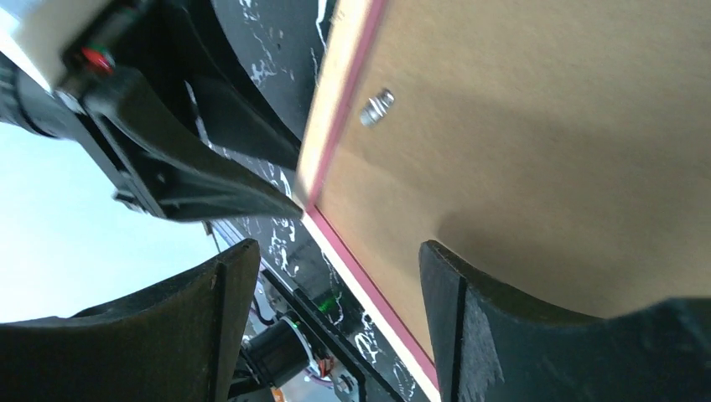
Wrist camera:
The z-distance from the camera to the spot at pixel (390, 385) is 304 mm.
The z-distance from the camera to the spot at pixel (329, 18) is 171 mm.
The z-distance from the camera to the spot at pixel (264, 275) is 458 mm.
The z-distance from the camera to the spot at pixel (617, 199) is 99 mm.
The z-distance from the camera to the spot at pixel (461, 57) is 118 mm.
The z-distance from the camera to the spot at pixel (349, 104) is 172 mm.
